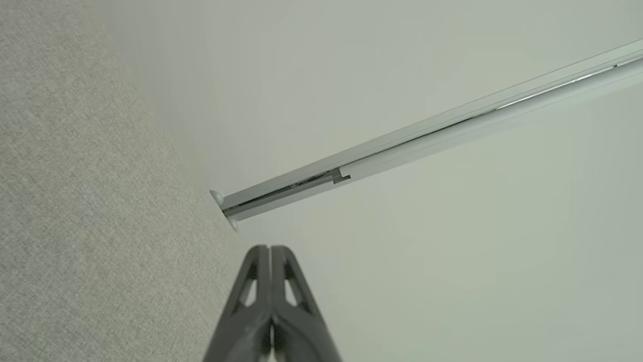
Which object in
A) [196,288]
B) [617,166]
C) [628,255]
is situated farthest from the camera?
[628,255]

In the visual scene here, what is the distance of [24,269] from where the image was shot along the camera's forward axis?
0.518ft

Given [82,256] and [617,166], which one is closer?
[82,256]

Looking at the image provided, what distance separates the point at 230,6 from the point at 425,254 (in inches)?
25.64

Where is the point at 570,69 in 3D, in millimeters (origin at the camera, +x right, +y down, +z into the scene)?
(431, -190, 715)

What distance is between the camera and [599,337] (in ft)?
3.370

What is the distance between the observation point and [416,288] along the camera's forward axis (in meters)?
0.929

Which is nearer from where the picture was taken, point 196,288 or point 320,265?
point 196,288

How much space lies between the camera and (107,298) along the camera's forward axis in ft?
0.649

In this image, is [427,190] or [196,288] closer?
[196,288]

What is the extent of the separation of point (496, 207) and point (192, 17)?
0.702 metres

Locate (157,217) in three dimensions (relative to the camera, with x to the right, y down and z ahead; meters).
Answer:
(-0.131, 0.028, 0.286)

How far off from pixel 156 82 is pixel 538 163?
2.474ft

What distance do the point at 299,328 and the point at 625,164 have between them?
3.125ft

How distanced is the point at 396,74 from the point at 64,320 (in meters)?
0.653

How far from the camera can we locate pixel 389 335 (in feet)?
3.290

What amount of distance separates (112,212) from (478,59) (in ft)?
2.181

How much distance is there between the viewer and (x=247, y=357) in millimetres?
67

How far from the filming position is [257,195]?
31.69 inches

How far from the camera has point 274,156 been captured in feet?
2.507

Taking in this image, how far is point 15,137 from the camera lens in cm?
18.6

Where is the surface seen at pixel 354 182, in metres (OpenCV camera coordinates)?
(0.067, 0.006, 0.797)

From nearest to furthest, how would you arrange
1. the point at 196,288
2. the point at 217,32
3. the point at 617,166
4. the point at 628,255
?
the point at 196,288
the point at 217,32
the point at 617,166
the point at 628,255
